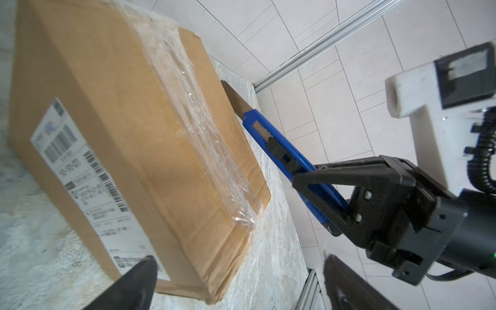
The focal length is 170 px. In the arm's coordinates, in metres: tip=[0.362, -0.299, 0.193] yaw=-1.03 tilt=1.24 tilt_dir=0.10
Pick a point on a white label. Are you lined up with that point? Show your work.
White label: at (57, 139)
Spot straight below the gripper: (205, 267)
Gap right in the picture ≈ -0.089 m
Gap up in the picture ≈ 0.067 m
Picture right, in the arm's axes = (cos(yaw), sin(yaw)) = (cos(-1.03), sin(-1.03)) = (0.515, -0.857)
Picture up, in the arm's axes = (-sin(yaw), cos(yaw)) = (0.857, 0.515)
Move = gap right × picture right + gap up × picture up = -0.089 × (0.515, -0.857) + 0.067 × (0.857, 0.515) = (0.012, 0.111) m
Target = tip + move = (0.362, -0.299) + (0.012, 0.111) = (0.374, -0.188) m
Distance to move = √(0.012² + 0.111²) = 0.112 m
Lined up (within 0.02 m)? 0.112 ≥ 0.02, so no
